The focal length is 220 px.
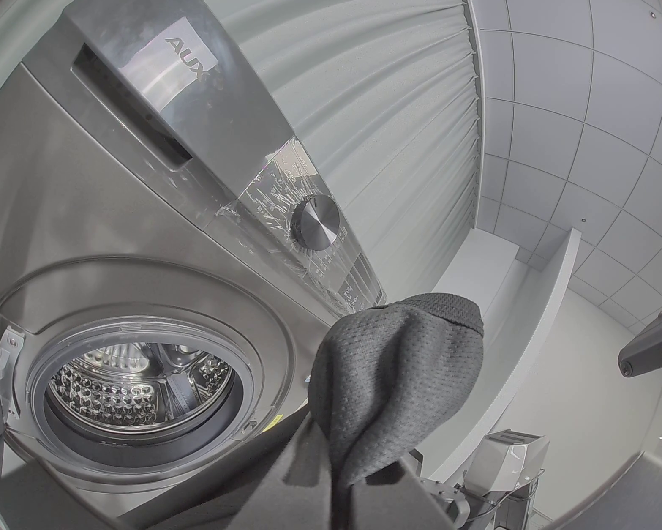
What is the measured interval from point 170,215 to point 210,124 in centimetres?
7.3

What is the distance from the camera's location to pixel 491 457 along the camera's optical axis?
0.558ft

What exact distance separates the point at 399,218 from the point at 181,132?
1322mm

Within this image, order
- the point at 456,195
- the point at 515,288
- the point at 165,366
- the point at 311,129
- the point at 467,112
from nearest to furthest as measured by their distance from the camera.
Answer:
the point at 165,366 < the point at 311,129 < the point at 467,112 < the point at 456,195 < the point at 515,288

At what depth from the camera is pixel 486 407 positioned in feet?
4.064

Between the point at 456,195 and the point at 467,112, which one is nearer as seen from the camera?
the point at 467,112

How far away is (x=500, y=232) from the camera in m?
2.464

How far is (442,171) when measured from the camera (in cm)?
147.2

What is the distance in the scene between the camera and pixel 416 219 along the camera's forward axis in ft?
4.846

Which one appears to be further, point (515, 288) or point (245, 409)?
point (515, 288)

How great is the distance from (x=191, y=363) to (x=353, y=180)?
922 millimetres

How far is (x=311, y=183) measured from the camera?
221mm

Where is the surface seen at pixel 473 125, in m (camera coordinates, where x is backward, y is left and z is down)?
(-1.569, -1.252, -1.274)

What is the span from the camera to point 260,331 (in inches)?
10.33

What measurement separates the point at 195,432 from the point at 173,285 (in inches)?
12.79

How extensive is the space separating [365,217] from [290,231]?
927 millimetres

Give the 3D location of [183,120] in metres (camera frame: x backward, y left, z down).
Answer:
(-0.118, 0.099, -0.100)

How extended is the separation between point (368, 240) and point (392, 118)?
63.4 centimetres

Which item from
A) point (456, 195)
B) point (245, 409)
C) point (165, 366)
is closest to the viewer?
point (245, 409)

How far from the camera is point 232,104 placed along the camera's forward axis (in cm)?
13.9

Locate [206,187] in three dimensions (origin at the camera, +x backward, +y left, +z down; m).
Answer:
(-0.153, 0.095, -0.062)

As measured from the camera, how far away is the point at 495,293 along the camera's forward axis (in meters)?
2.236

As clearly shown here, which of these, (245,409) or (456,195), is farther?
(456,195)
